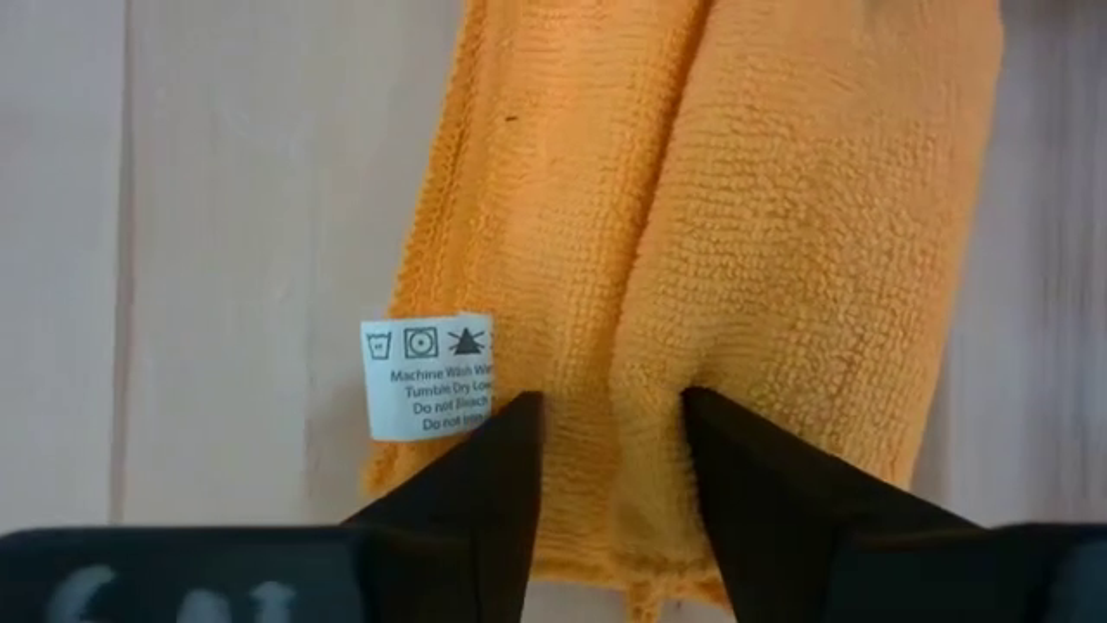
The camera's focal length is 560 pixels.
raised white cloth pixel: not in frame
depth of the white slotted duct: not in this picture
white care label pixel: x=426, y=376
